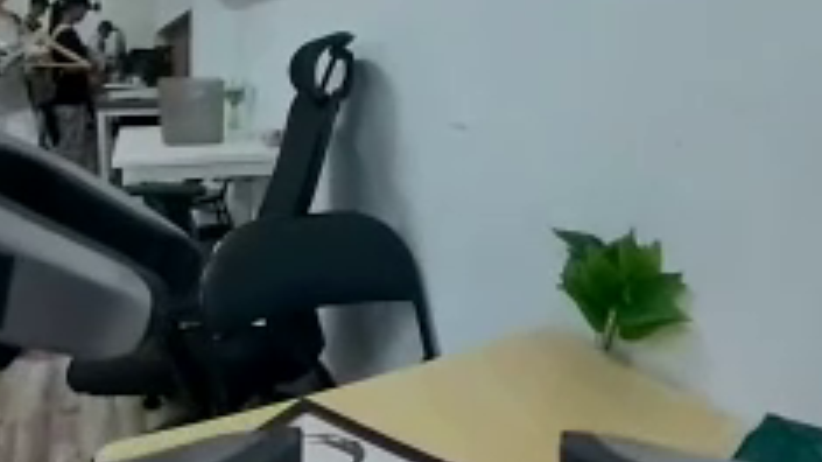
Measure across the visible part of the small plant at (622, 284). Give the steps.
True span ≈ 12.3 cm
Edges: (620, 235), (626, 336)
Apparent span = √((626 - 620)² + (336 - 235)²) = 101 px
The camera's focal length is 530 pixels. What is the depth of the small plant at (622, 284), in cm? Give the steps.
Distance from the camera = focal length · true span / apparent span = 530 · 12.3 / 101 = 64.5 cm
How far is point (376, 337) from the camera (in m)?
1.316
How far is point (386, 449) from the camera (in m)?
0.481
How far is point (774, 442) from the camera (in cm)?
38.0
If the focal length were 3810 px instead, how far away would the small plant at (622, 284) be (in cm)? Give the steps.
Distance from the camera = focal length · true span / apparent span = 3810 · 12.3 / 101 = 464.0 cm
